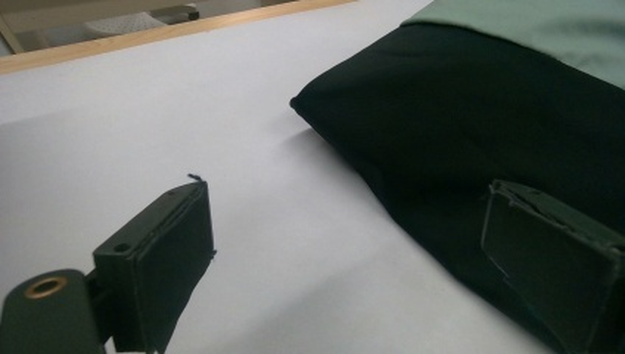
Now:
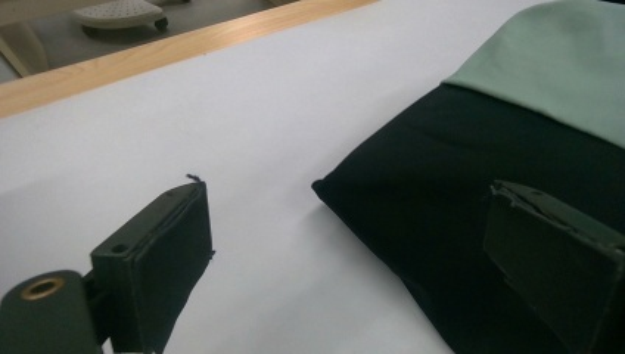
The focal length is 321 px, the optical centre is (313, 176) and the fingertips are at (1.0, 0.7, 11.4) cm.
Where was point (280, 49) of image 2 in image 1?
[273, 29]
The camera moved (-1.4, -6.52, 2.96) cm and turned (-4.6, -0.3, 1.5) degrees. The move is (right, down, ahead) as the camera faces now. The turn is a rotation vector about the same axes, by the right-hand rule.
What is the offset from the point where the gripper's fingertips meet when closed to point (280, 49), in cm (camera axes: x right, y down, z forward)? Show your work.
In image 1: (273, 29)
Lens distortion: small
Without the rotation = (273, 29) rotated by (4.6, 0.3, -1.5) degrees = (269, -2)
Shift in y = -2 - 49 = -51 px
Pixels from centre = -2 - 176 = -178 px
Depth = (focal length * move down - pixels from centre * move ahead) / shift = (321 * (-6.52) - (-178) * 2.96) / (-51) = (-2092.92 - (-526.88)) / (-51) = -1566.04 / (-51) = 30.7 cm
Right of the camera = (x - centre x) * depth / focal length = (280 - 313) * 30.7 / 321 = -3.2 cm
Down from the camera = (y - centre y) * depth / focal length = (49 - 176) * 30.7 / 321 = -12.1 cm
From the fingertips = (right, down, depth) - fingertips = (-3.2, -12.1, 30.7) - (1.0, 0.7, 11.4) = (-4.2, -12.8, 19.3) cm
Is that point where the fingertips would close? no
